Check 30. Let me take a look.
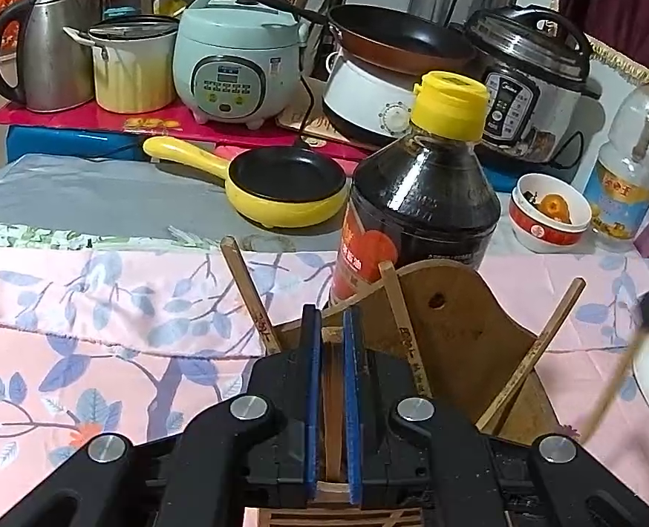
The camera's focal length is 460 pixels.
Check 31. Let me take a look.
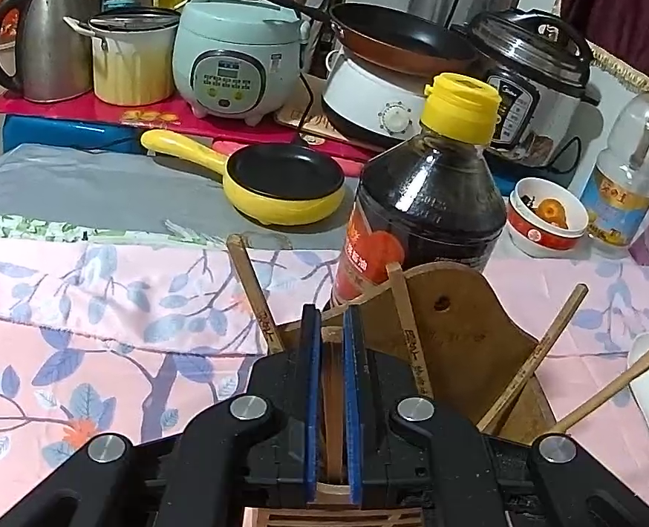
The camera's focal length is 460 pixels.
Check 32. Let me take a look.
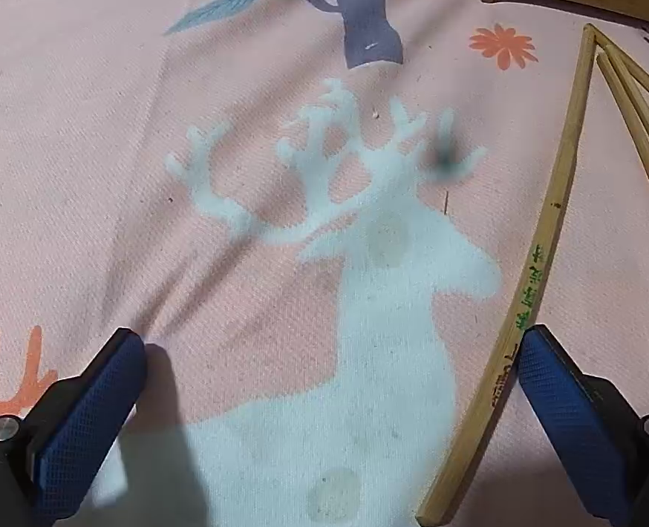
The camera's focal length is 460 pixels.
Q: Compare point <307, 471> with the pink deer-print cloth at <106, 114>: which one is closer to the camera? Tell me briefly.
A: It's point <307, 471>.
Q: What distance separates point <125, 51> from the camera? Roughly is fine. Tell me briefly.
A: Somewhere near 0.17 m.
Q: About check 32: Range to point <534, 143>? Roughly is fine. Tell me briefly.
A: Depth: 0.14 m.
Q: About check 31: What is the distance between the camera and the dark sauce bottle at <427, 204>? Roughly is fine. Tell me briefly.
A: Approximately 0.20 m.
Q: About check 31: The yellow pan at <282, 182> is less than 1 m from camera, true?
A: Yes.
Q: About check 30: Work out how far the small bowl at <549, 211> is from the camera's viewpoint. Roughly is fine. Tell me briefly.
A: Maybe 0.59 m.
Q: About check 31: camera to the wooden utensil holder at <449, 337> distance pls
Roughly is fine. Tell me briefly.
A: Looks like 0.21 m.
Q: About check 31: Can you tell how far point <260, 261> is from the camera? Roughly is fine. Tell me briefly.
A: 0.45 m or so.
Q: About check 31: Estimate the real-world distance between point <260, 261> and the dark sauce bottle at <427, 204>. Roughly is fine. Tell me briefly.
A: About 0.28 m.
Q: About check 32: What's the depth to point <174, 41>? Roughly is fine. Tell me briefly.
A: Somewhere near 0.17 m.
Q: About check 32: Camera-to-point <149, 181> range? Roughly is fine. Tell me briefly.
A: Maybe 0.14 m.
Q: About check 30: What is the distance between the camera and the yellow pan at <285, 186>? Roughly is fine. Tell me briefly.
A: Roughly 0.54 m from the viewpoint.
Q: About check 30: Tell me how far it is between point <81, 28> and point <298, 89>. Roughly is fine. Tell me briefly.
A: Roughly 0.41 m in a straight line.
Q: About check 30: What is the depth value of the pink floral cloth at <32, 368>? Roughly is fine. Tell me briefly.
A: Somewhere near 0.31 m.
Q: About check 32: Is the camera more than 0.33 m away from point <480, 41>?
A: No.
